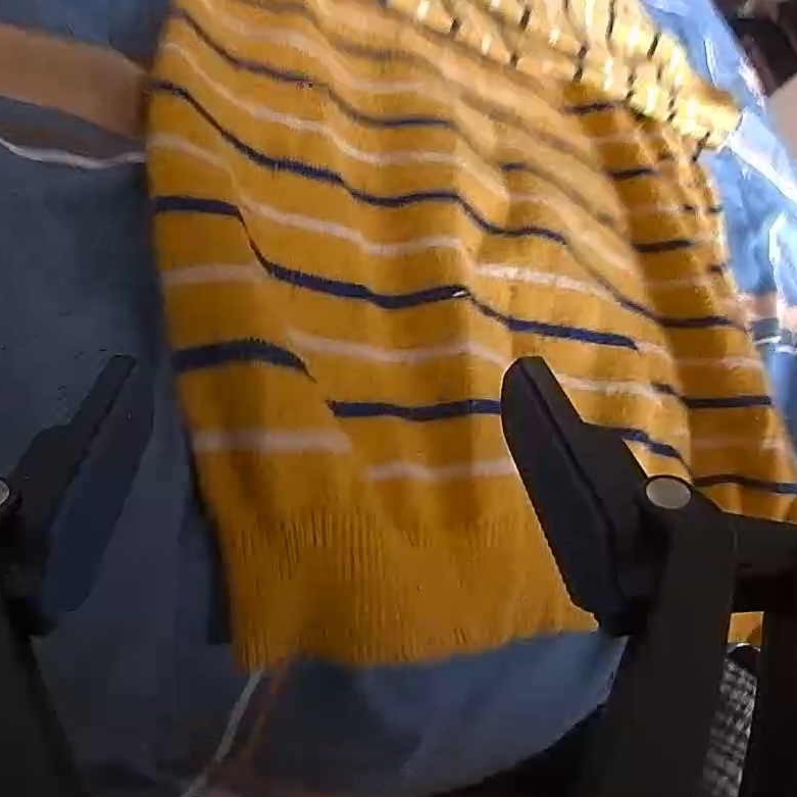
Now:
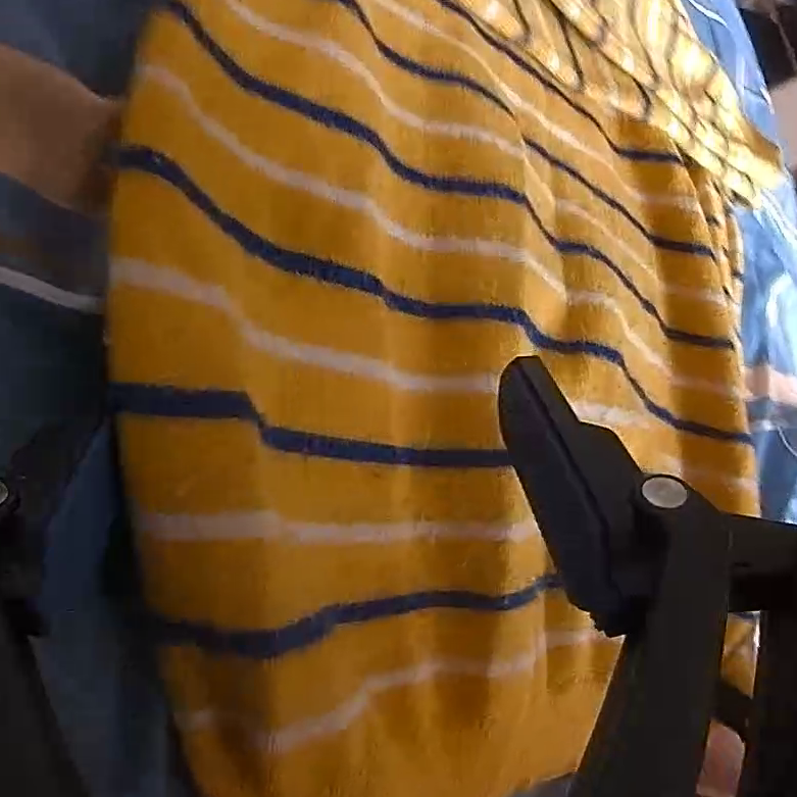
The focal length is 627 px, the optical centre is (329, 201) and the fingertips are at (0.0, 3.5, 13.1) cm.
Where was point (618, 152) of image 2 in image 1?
[563, 110]
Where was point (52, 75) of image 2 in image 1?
[110, 56]
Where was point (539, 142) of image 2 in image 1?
[477, 102]
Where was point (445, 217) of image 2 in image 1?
[394, 142]
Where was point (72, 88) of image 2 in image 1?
[123, 67]
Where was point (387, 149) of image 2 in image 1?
[343, 102]
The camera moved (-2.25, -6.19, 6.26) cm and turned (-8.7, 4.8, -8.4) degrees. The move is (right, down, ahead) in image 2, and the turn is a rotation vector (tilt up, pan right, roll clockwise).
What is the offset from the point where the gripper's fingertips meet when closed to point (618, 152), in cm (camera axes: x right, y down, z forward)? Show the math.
In image 1: (563, 110)
Lens distortion: significant, but it mostly cancels in the depth
With the camera's turn undone = (563, 110) rotated by (8.7, -4.8, 8.4) degrees = (529, 46)
Disparity in y = 46 − 152 = -106 px
Pixels from centre = 46 − 201 = -155 px
Depth = (focal length × move down − pixels from centre × move ahead) / disparity = (627 × (-6.19) − (-155) × 6.26) / (-106) = (-3881.13 − (-970.3)) / (-106) = -2910.83 / (-106) = 27.5 cm
Right of the camera ≈ 13.8 cm
Down from the camera ≈ -2.3 cm
From the fingertips = (right, down, depth) − fingertips = (13.8, -2.3, 27.5) − (0.0, 3.5, 13.1) = (13.8, -5.8, 14.4) cm
Would closing now pinch that exact spot? no
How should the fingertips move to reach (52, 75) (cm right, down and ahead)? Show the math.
In image 1: (110, 56)
Lens distortion: significant, but it mostly cancels in the depth
With the camera's turn undone = (110, 56) rotated by (8.7, -4.8, 8.4) degrees = (69, -93)
Disparity in y = -93 − 75 = -168 px
Pixels from centre = -93 − 201 = -294 px
Depth = (focal length × move down − pixels from centre × move ahead) / disparity = (627 × (-6.19) − (-294) × 6.26) / (-168) = (-3881.13 − (-1840.44)) / (-168) = -2040.69 / (-168) = 12.1 cm
Right of the camera ≈ -5.8 cm
Down from the camera ≈ -2.7 cm
From the fingertips = (right, down, depth) − fingertips = (-5.8, -2.7, 12.1) − (0.0, 3.5, 13.1) = (-5.8, -6.2, -1.0) cm
Would closing now pinch that exact spot? no
